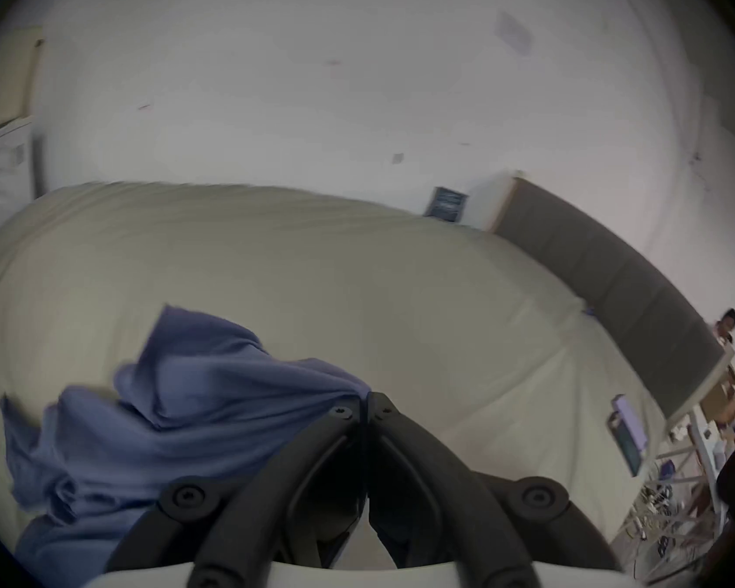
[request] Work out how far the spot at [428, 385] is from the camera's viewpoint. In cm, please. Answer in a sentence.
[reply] Measured from the camera, the spot at [428, 385] is 28.8 centimetres away.
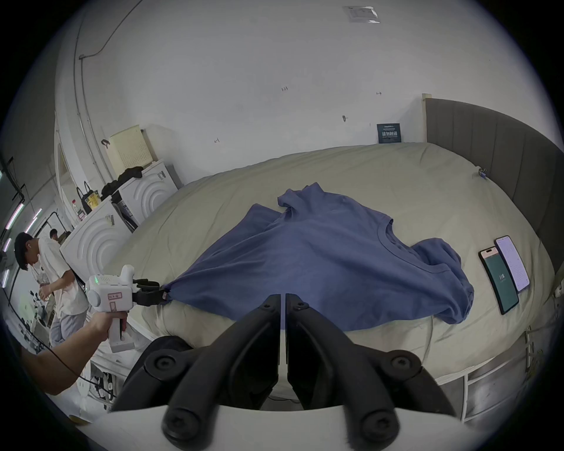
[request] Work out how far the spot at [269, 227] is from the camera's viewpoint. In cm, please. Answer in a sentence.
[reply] Measured from the camera, the spot at [269, 227] is 45.6 centimetres away.
